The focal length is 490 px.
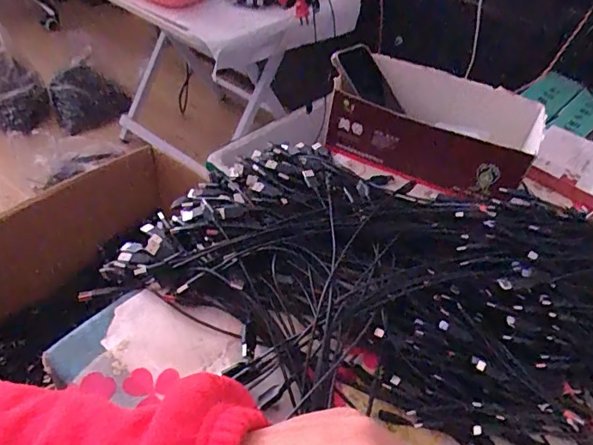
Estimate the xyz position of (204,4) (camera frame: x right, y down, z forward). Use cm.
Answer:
(-19.2, -45.7, 103.3)

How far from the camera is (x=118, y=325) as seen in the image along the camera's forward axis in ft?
1.517

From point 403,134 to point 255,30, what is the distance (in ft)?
1.564

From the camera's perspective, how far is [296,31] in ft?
3.482

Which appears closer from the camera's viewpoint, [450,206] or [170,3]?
[450,206]

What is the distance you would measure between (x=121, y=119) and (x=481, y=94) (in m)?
1.045

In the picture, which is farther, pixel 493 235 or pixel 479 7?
pixel 479 7

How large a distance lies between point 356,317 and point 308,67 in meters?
0.990

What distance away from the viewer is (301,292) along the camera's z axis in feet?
1.540

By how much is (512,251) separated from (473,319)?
0.232ft

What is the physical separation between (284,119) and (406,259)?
84.8 cm

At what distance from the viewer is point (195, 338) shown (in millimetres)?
458

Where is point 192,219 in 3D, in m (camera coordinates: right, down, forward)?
(-0.114, -0.003, 0.539)

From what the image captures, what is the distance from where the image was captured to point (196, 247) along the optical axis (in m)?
0.497

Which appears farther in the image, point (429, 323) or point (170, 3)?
point (170, 3)

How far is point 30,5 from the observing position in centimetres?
159.6

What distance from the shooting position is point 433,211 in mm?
494

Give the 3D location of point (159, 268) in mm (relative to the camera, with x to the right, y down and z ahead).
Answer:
(-134, 45, 482)

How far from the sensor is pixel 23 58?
185.1 cm

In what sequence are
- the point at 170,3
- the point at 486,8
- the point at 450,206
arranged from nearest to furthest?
1. the point at 450,206
2. the point at 170,3
3. the point at 486,8

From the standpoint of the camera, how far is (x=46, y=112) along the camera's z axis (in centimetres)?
137.5

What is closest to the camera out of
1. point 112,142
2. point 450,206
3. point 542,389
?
point 542,389

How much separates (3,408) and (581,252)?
454mm
